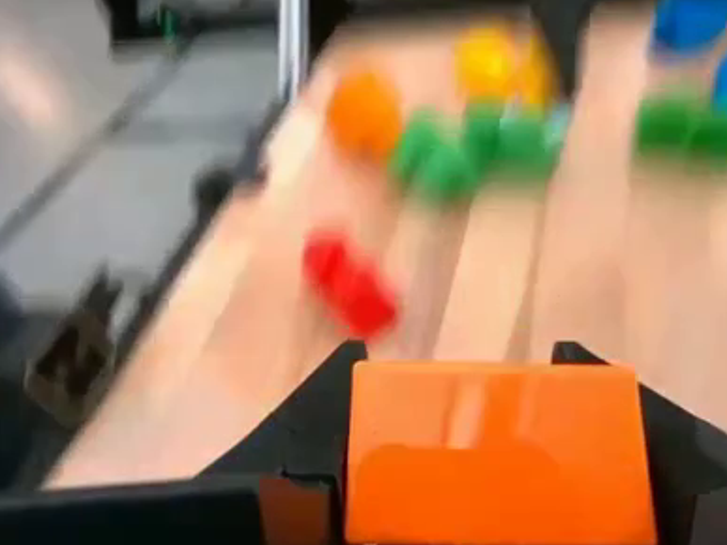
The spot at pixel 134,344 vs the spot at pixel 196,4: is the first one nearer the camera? Yes.
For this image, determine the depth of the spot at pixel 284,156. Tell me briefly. 484mm or so.
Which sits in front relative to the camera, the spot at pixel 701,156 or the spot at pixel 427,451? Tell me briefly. The nearer one is the spot at pixel 427,451.
